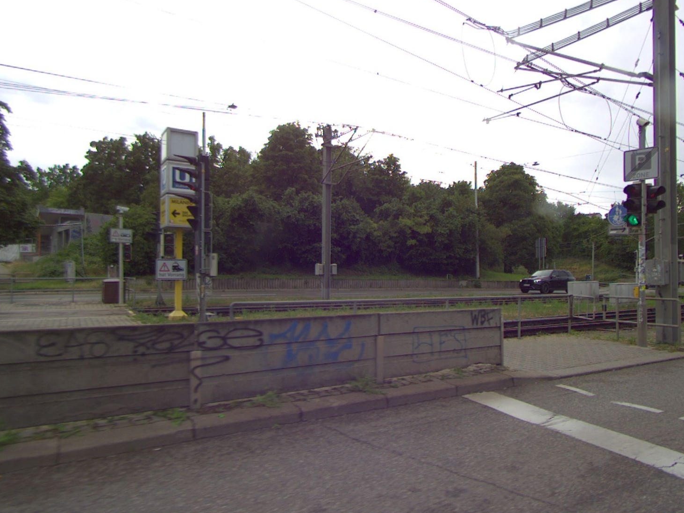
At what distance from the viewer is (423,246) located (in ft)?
123

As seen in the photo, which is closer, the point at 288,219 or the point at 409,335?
the point at 409,335

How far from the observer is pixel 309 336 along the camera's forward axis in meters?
4.95

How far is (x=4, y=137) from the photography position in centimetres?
2942

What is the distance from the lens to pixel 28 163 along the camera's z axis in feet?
95.4

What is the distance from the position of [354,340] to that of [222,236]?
80.8ft

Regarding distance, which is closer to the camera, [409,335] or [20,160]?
[409,335]

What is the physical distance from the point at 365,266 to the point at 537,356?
28.5 m

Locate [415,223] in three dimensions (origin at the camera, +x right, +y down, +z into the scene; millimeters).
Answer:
(5793, -2473, 36243)

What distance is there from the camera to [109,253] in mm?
26734

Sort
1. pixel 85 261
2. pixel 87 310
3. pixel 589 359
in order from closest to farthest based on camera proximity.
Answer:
pixel 589 359
pixel 87 310
pixel 85 261

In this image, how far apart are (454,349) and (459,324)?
318mm

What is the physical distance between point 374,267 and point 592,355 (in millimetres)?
28698

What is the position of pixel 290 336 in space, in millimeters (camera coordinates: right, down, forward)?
(-539, 802, 4785)

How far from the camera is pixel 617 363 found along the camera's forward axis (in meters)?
7.12

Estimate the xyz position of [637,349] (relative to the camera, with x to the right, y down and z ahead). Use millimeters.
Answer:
(5272, 1596, 8201)

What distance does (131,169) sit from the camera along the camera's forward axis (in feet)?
170

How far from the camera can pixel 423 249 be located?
37680 mm

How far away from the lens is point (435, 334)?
5836mm

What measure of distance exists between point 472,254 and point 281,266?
20.3m

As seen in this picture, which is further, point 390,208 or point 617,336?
point 390,208

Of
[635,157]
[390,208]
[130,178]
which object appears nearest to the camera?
[635,157]

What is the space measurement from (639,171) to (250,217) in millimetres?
23996
